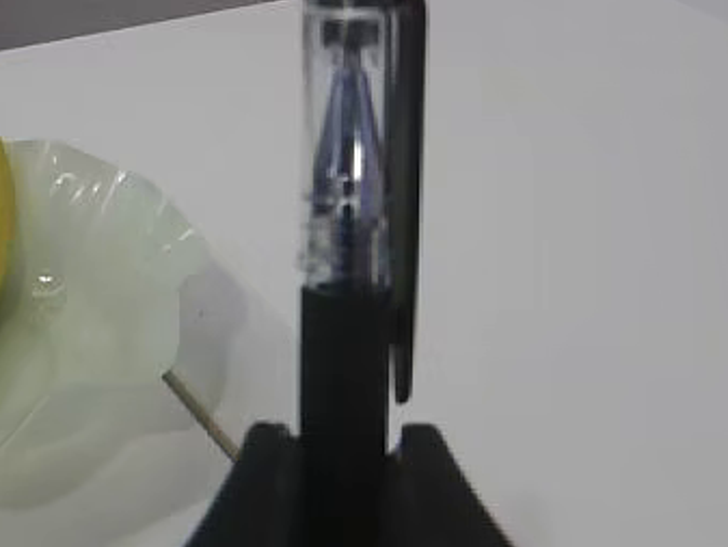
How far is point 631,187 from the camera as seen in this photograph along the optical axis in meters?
0.637

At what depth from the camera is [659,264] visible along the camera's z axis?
56.5cm

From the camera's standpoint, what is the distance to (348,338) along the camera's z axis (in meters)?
0.104

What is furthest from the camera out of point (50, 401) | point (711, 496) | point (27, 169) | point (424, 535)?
point (27, 169)

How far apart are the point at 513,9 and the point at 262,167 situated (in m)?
0.353

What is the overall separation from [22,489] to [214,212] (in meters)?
0.218

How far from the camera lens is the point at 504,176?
63.7 cm

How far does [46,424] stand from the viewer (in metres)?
0.380

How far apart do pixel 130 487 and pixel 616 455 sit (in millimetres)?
195

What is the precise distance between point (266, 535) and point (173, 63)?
689 millimetres

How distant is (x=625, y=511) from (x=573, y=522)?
0.022m

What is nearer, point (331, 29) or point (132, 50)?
point (331, 29)

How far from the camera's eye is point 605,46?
2.704ft

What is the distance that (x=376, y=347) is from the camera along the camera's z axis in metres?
0.104

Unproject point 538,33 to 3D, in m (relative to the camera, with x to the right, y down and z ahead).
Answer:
(0.140, -0.192, 0.843)

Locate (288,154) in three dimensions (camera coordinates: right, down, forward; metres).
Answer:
(-0.046, -0.072, 0.642)

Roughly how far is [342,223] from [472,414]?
361 millimetres

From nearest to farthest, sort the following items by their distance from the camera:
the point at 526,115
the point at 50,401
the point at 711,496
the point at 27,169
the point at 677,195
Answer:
the point at 50,401
the point at 711,496
the point at 27,169
the point at 677,195
the point at 526,115

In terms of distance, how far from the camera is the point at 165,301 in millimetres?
424

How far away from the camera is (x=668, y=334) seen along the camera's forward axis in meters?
0.513

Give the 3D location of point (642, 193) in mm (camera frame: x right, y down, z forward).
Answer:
(165, -47, 630)

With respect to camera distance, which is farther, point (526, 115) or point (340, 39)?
point (526, 115)

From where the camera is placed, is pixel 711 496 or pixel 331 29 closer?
pixel 331 29
